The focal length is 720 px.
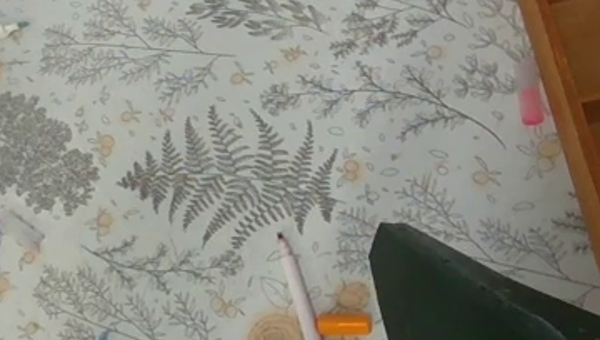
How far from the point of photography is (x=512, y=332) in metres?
0.097

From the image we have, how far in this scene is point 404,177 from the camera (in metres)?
0.474

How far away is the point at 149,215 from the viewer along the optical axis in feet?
1.649

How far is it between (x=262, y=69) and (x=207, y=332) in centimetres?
18.7

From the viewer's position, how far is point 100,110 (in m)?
0.535

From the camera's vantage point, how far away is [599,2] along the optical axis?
1.561ft

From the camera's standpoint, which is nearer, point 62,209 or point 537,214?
point 537,214

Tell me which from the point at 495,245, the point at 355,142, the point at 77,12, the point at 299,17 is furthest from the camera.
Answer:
the point at 77,12

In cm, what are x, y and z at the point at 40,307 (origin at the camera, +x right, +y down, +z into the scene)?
(-18.7, 10.0, 49.9)

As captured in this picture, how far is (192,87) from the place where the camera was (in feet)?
1.720

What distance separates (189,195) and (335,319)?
5.20 inches

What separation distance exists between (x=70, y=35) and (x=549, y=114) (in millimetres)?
355

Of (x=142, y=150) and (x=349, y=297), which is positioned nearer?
(x=349, y=297)

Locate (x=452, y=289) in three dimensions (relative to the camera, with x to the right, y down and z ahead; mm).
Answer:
(22, 18, 116)

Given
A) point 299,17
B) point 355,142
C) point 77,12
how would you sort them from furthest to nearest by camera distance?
point 77,12
point 299,17
point 355,142

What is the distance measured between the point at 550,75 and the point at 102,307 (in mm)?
321

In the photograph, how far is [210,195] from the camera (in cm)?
49.7

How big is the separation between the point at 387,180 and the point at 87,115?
0.230 meters

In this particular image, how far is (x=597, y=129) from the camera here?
17.90 inches

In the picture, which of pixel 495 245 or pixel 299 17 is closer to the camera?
pixel 495 245

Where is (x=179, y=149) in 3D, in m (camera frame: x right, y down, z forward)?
(-0.088, -0.015, 0.513)

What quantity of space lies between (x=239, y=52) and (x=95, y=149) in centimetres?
12.9

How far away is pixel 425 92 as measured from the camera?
0.488 metres
